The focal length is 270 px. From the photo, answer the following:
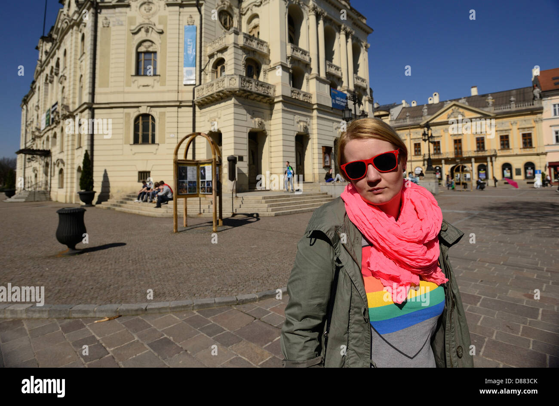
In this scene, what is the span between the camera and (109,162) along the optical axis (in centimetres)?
2295

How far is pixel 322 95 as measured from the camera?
25328 mm

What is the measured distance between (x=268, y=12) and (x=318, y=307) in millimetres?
27160

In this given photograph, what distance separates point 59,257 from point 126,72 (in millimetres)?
22172

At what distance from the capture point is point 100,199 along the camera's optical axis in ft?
74.2

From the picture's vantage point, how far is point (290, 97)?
73.9 feet

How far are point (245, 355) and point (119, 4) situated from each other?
3043 cm

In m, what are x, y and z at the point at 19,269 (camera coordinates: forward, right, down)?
(5.53, -5.30, 1.36)

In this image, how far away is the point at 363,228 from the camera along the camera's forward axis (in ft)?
4.67

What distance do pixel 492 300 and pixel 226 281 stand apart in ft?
13.4

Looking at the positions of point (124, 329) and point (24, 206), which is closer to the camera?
point (124, 329)

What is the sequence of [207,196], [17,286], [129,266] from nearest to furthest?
[17,286] → [129,266] → [207,196]

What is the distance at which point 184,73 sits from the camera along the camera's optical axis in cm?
2302

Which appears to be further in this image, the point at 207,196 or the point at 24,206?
the point at 24,206

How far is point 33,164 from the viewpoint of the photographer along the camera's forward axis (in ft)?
143

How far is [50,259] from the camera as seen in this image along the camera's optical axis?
632cm

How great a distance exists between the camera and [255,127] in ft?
70.5

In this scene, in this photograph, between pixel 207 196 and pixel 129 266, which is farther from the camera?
pixel 207 196

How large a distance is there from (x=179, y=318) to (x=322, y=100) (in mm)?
25059

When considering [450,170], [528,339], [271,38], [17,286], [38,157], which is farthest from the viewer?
[450,170]

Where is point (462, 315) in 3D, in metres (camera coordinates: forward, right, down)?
(1.58, 1.06, 0.66)

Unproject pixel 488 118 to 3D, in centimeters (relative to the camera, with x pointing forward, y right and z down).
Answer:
(4938, 3808, -1541)
